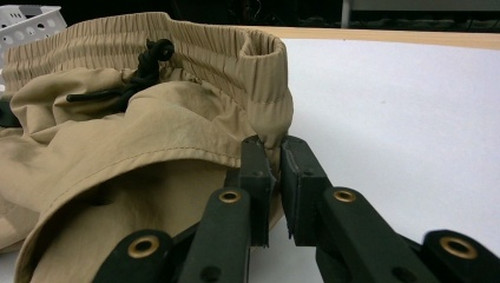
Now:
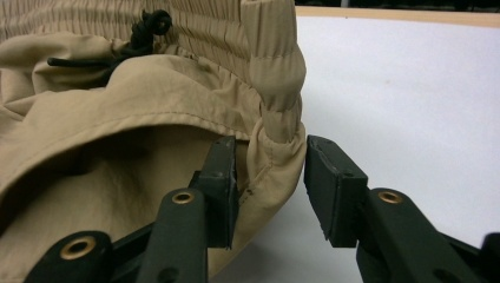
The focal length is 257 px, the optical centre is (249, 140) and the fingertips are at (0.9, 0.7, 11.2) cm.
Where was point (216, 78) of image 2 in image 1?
[219, 101]
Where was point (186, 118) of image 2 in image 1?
[192, 152]
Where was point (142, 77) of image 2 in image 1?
[153, 116]
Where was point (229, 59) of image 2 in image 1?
[229, 87]
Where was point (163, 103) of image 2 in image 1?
[172, 139]
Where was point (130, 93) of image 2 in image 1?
[143, 132]
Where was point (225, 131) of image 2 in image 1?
[227, 161]
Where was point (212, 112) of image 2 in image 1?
[215, 144]
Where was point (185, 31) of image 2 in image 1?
[187, 58]
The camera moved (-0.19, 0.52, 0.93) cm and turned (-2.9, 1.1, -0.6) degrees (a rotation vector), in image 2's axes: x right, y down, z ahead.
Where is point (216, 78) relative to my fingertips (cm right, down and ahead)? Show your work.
Same point in image 1: (219, 101)
Lens distortion: small
With the camera's turn undone = (219, 101) rotated by (2.9, -1.1, 0.6) degrees = (214, 87)
Disparity in y = 87 - 78 = 9 px, too small to triangulate
Estimated depth ≈ 18.7 cm
Right of the camera = (x - centre x) * depth / focal length = (216 - 249) * 18.7 / 257 = -2.4 cm
Down from the camera = (y - centre y) * depth / focal length = (78 - 140) * 18.7 / 257 = -4.5 cm
From the fingertips = (right, down, depth) - fingertips = (-2.4, -4.5, 18.7) - (0.9, 0.7, 11.2) = (-3.3, -5.2, 7.5) cm
Would the fingertips close on that exact spot? no
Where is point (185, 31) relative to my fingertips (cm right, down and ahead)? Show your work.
Same point in image 1: (187, 58)
Lens distortion: small, but there's too little parallax to triangulate reliably
Estimated depth ≈ 20.5 cm
Right of the camera = (x - centre x) * depth / focal length = (185 - 249) * 20.5 / 257 = -5.1 cm
Down from the camera = (y - centre y) * depth / focal length = (31 - 140) * 20.5 / 257 = -8.7 cm
From the fingertips = (right, down, depth) - fingertips = (-5.1, -8.7, 20.5) - (0.9, 0.7, 11.2) = (-6.0, -9.4, 9.3) cm
Would the fingertips close on that exact spot? no
